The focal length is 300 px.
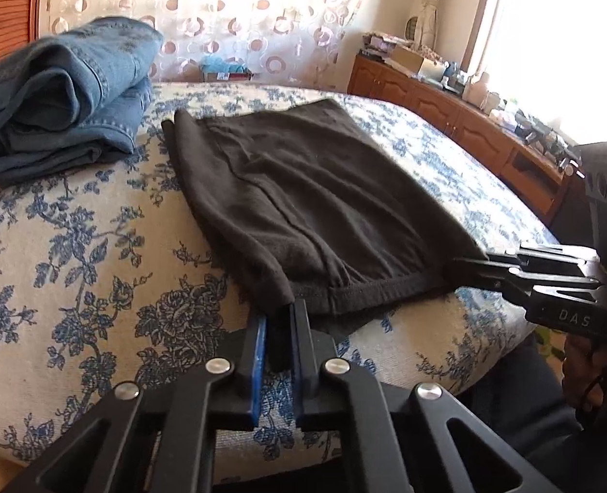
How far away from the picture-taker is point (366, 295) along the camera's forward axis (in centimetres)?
15.4

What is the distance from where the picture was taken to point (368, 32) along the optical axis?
1.859 m

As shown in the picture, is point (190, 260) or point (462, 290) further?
point (462, 290)

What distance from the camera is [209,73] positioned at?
1.630 meters

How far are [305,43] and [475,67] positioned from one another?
1246 millimetres

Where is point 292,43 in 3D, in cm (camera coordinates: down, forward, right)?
(-145.1, 177.4, -5.2)

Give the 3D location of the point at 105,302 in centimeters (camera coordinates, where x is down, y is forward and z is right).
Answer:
(3.0, 12.5, -9.9)

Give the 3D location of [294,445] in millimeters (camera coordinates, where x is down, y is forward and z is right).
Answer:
(85, 107, -2)

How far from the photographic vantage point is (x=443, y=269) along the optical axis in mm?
185

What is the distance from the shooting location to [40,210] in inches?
5.87

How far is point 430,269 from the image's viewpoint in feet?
0.603

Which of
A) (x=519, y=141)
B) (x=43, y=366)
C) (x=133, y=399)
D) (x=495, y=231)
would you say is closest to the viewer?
(x=133, y=399)

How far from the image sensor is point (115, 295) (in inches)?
5.10

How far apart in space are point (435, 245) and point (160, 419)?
187 millimetres

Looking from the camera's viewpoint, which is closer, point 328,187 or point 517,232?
point 328,187

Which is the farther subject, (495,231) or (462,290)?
(495,231)

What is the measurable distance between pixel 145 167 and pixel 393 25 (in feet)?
8.412

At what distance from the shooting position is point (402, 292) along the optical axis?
0.167m

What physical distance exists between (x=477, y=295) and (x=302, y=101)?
37.1 centimetres

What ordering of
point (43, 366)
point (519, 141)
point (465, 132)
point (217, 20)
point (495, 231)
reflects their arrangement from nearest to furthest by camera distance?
1. point (43, 366)
2. point (495, 231)
3. point (519, 141)
4. point (465, 132)
5. point (217, 20)

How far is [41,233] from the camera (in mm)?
138

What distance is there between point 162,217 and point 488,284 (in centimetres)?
21.3

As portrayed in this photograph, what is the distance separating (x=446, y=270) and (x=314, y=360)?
0.447 ft
